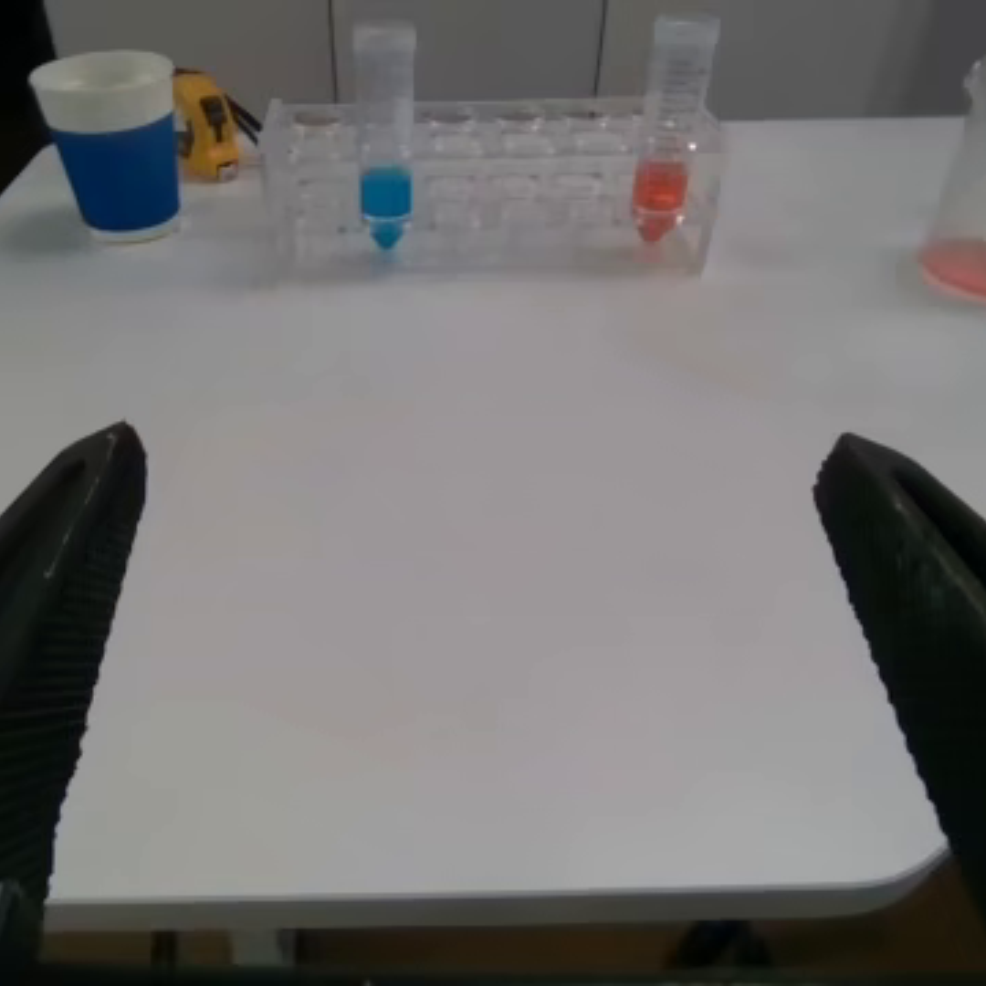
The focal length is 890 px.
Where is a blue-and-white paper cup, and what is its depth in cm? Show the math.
Position in the image: (105, 105)
Edges: (100, 54), (110, 240)
Apparent size = √((110 − 100)² + (240 − 54)²) = 186 px
True size ≈ 10.7 cm
Depth = focal length × true size / apparent size = 890 × 10.7 / 186 = 51.2 cm
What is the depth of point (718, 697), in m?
0.271
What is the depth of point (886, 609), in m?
0.100
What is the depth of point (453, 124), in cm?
47.8
